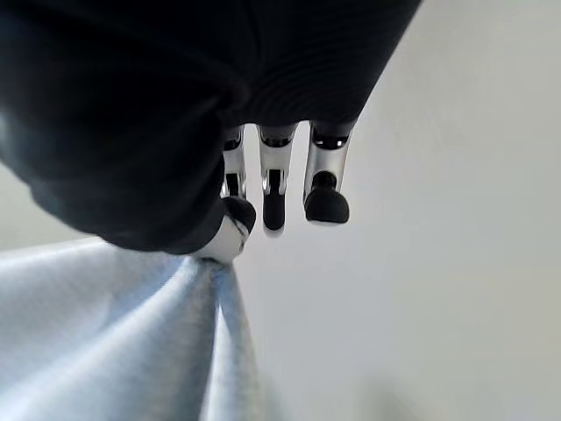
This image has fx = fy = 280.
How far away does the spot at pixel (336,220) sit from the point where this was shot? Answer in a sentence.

The distance between the camera and the spot at pixel (336,220) comes out to 12.9 cm.

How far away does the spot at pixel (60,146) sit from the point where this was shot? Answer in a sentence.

The distance between the camera and the spot at pixel (60,146) comes out to 4.8 cm.

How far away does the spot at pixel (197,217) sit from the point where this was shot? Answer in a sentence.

The distance between the camera and the spot at pixel (197,217) comes out to 7.8 cm.

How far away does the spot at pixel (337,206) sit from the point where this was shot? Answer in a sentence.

The distance between the camera and the spot at pixel (337,206) comes out to 13.0 cm.

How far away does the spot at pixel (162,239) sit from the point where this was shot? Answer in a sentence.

The distance between the camera and the spot at pixel (162,239) comes out to 7.7 cm.

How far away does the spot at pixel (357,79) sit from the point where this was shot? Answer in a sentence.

The distance between the camera and the spot at pixel (357,79) comes out to 7.2 cm.

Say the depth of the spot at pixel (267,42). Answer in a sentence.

The spot at pixel (267,42) lies at roughly 5.7 cm from the camera.

